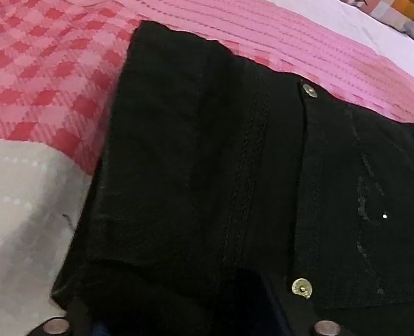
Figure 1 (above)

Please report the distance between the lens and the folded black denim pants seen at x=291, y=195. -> 14.2 centimetres
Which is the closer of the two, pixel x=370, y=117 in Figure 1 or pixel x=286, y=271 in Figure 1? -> pixel x=286, y=271 in Figure 1
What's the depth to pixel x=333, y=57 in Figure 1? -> 29.9 centimetres
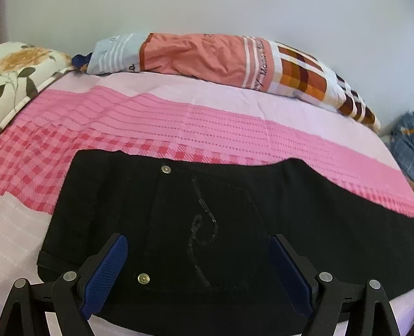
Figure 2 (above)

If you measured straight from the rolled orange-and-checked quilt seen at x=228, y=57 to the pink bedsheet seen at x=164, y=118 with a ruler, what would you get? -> 26.5 centimetres
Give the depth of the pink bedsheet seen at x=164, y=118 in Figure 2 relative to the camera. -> 32.8 centimetres
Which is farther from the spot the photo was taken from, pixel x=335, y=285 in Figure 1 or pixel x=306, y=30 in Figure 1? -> pixel x=306, y=30 in Figure 1
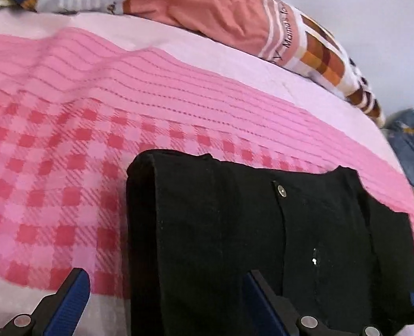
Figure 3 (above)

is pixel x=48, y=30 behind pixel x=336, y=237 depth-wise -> yes
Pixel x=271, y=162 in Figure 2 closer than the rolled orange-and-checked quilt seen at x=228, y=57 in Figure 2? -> yes
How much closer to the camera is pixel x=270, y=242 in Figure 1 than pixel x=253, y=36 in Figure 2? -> 38.2 centimetres
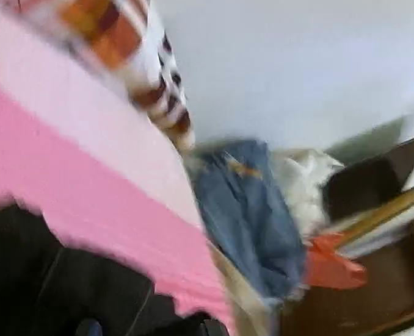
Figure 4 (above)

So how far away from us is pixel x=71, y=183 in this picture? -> 38.7 centimetres
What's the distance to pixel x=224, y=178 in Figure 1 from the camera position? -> 12.9 centimetres
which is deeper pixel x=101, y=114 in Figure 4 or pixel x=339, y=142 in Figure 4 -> pixel x=339, y=142 in Figure 4
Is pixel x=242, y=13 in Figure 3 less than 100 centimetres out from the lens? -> yes
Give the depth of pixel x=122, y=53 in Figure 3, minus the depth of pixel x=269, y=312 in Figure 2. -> 12.0 centimetres
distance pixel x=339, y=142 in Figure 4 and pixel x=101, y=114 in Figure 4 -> 115.7 centimetres
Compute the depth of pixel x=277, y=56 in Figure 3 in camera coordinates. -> 46.3 centimetres
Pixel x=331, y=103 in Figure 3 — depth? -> 52.4 centimetres
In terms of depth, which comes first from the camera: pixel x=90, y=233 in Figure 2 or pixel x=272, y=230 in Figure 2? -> pixel x=90, y=233 in Figure 2
